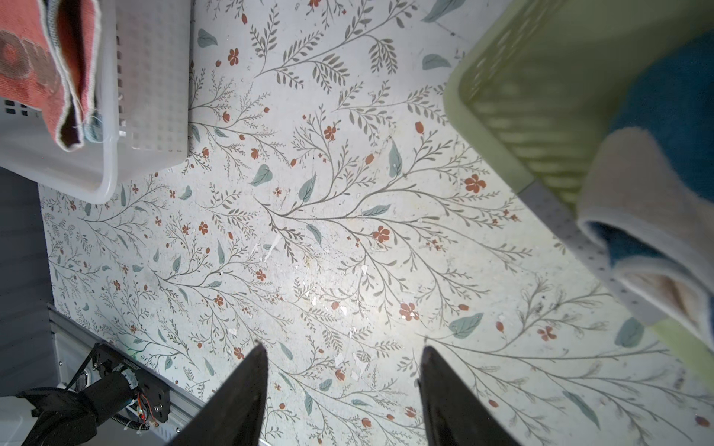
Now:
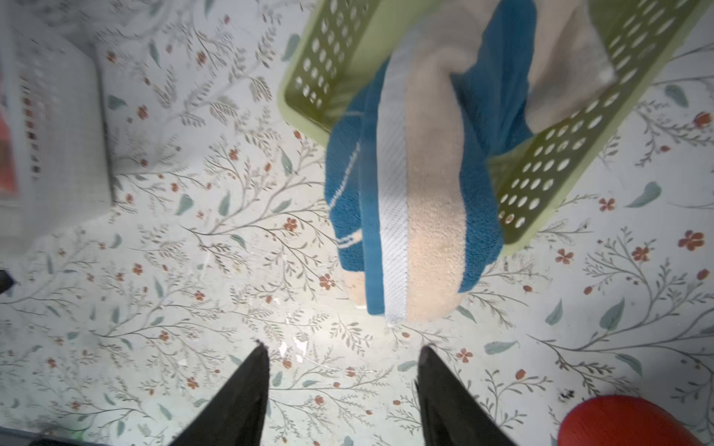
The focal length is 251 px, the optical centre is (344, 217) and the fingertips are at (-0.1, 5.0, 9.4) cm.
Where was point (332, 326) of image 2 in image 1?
[402, 359]
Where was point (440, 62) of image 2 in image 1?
out of view
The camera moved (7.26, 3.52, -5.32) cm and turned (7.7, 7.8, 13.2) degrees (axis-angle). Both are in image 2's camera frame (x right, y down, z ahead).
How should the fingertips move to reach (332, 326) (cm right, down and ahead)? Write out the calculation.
Same point in image 1: (402, 359)
Lens distortion: small
Corrected for the turn = (402, 359) rotated by (-7.7, -7.8, -13.2) degrees = (407, 387)
Disparity in x = 407 − 332 = 75 px
Pixels from centre = 407 − 344 = 63 px
Depth = (focal length × move right − pixels from centre × move ahead) ÷ disparity = (251 × 7.26 − 63 × (-5.32)) ÷ 75 = (1822.26 − (-335.16)) ÷ 75 = 2157.42 ÷ 75 = 28.8 cm
Right of the camera ≈ -1.4 cm
Down from the camera ≈ 11.7 cm
From the fingertips = (right, down, depth) − fingertips = (-1.4, 11.7, 28.8) − (-0.1, 5.0, 9.4) = (-1.3, 6.7, 19.4) cm
Between the fingers? no
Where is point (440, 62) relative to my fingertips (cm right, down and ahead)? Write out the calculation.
Same point in image 1: out of view, so can't triangulate
Depth ≈ 14.1 cm
Right of the camera ≈ 5.4 cm
Down from the camera ≈ -8.2 cm
From the fingertips = (right, down, depth) − fingertips = (5.4, -8.2, 14.1) − (-0.1, 5.0, 9.4) = (5.5, -13.2, 4.7) cm
Between the fingers? no
